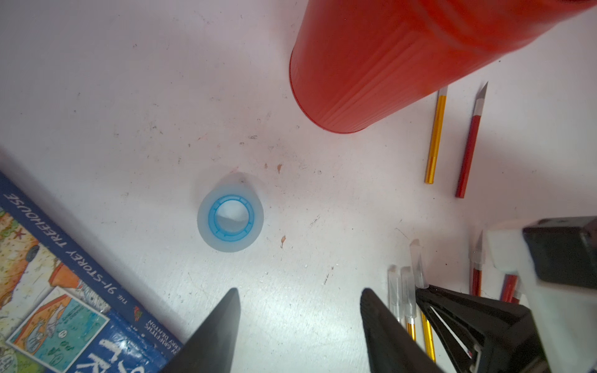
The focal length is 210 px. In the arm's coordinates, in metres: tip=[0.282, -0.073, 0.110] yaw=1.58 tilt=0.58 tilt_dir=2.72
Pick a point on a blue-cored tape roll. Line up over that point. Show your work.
Blue-cored tape roll: pixel (230, 219)
Where the gripper would land: (271, 249)
Offset right in the image ≈ -0.035 m
Offset up in the image ≈ 0.025 m
Image right, in the arm's axes = (cos(yaw), sin(yaw)) = (cos(1.58), sin(1.58)) = (-0.009, 1.000)
Image up, in the arm's axes = (-sin(yaw), cos(yaw)) = (-1.000, -0.009)
Move = offset right * image right + offset up * image up = -0.035 * (-0.009, 1.000) + 0.025 * (-1.000, -0.009) = (-0.025, -0.035) m
Goal = tip + move = (0.282, -0.073) + (-0.025, -0.035) = (0.257, -0.108) m
Length of the move = sqrt((-0.025)^2 + (-0.035)^2) = 0.043 m
Lined up before the move (within 0.02 m)? 0.043 >= 0.02, so no
